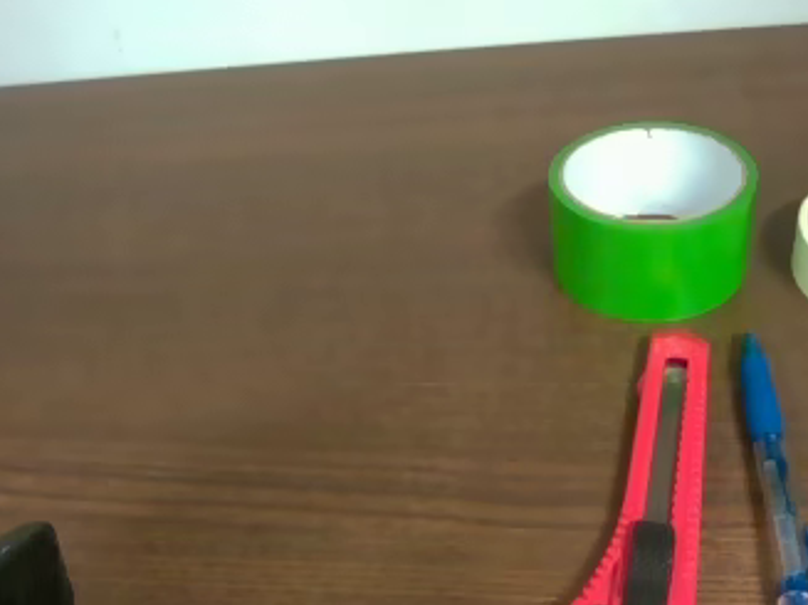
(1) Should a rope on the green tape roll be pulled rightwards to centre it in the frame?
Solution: no
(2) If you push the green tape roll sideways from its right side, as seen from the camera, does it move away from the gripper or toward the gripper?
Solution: toward the gripper
